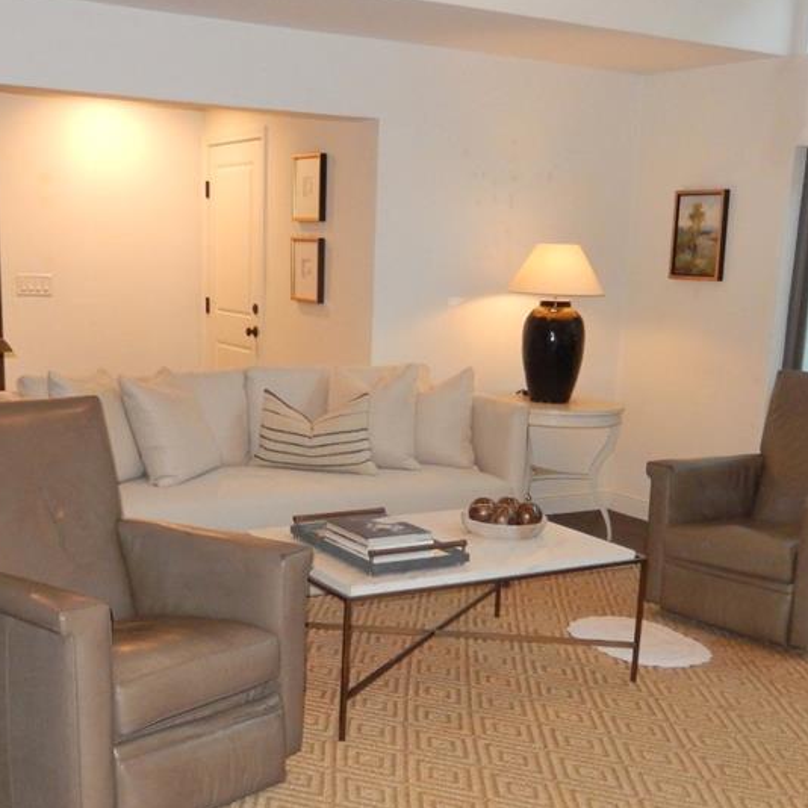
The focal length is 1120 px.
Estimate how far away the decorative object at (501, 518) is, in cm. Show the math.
Edge pixels: (465, 518), (546, 519)
Physical size ≈ 28.0 cm
Apparent size = √((546 − 465)² + (519 − 518)²) = 81 px
Distance from the camera = focal length × physical size ÷ apparent size = 1120 × 28.0 ÷ 81 = 387.2 cm
